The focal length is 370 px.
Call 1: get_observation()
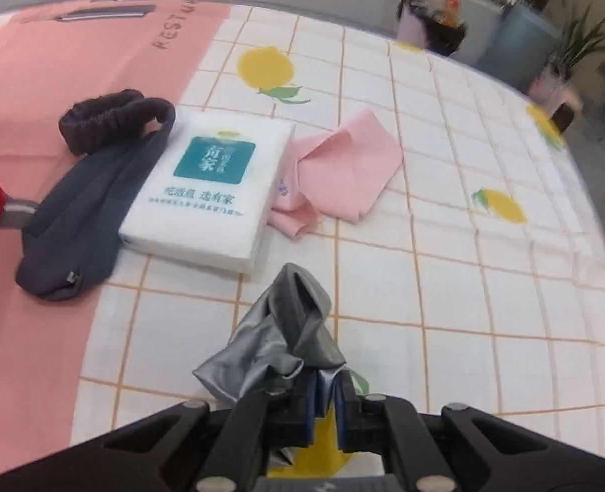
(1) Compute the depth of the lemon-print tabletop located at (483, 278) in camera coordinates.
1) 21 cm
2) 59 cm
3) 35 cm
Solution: 1
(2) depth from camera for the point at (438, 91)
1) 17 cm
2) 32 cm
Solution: 2
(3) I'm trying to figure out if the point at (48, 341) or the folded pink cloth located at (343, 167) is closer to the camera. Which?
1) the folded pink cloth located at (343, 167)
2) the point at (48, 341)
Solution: 2
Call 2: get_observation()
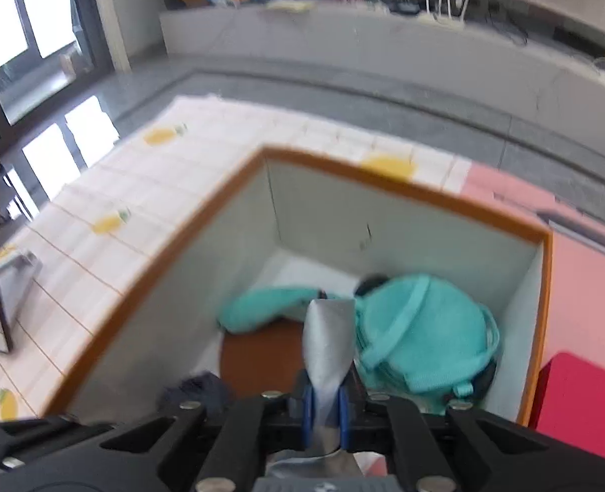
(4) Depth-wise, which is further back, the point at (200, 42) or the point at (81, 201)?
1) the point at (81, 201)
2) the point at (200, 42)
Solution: 2
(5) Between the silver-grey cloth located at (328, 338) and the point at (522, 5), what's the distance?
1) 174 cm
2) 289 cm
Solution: 1
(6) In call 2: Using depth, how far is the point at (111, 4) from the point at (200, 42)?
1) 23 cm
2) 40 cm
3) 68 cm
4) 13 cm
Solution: 3
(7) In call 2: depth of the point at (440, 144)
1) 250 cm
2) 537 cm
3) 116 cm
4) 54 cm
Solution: 3
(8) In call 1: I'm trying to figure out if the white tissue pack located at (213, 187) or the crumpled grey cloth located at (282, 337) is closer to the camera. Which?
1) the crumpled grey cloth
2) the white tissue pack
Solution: 1
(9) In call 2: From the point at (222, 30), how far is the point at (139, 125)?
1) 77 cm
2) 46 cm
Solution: 1
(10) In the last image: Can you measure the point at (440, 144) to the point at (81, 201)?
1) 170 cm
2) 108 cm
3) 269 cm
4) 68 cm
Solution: 2
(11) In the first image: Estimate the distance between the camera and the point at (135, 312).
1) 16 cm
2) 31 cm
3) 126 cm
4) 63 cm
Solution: 1
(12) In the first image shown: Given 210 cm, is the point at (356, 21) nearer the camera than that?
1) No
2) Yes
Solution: 2
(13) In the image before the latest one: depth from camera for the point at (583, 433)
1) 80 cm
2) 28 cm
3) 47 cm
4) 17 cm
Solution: 4
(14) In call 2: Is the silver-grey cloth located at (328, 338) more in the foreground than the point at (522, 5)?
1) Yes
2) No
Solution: 1
